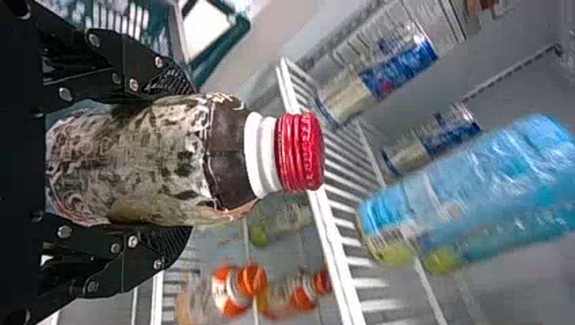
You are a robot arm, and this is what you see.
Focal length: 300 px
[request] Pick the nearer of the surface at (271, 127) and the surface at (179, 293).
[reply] surface at (271, 127)
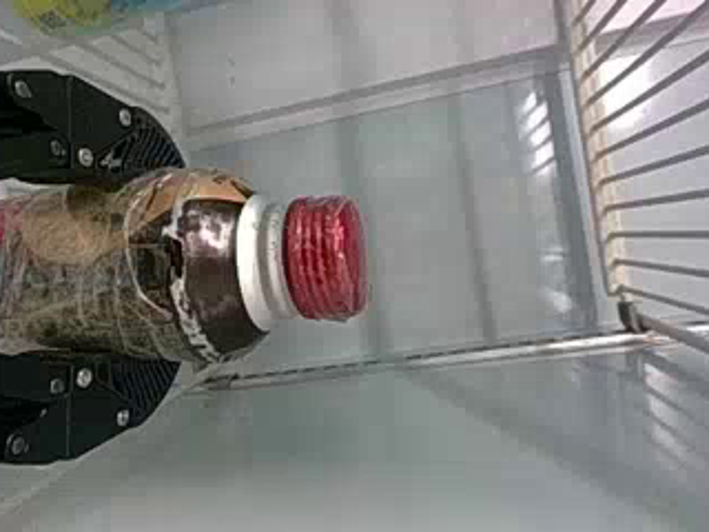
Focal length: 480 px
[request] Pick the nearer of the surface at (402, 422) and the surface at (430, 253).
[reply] surface at (402, 422)
